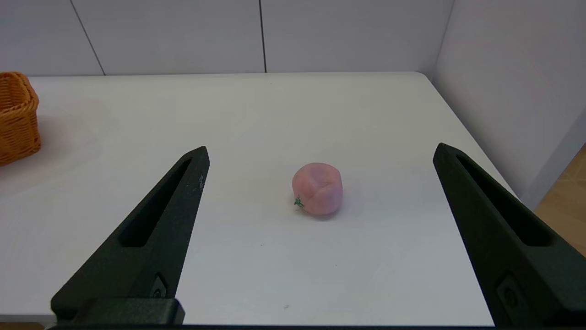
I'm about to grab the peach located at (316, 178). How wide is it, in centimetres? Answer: 6.3cm
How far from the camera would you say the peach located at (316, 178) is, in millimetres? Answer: 377mm
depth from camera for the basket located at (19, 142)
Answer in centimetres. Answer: 49.3cm
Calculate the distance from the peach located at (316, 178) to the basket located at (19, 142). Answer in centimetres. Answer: 51.6cm
